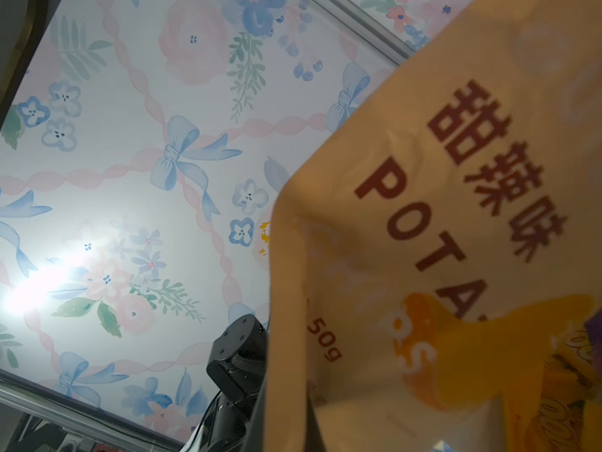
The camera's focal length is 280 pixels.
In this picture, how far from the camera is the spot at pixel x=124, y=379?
62.2 cm

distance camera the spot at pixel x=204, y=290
62.2 cm

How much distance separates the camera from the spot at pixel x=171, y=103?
56.0 cm

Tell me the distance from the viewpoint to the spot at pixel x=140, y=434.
64.2 cm

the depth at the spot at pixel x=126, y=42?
53.2 cm

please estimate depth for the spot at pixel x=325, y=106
62.7 cm

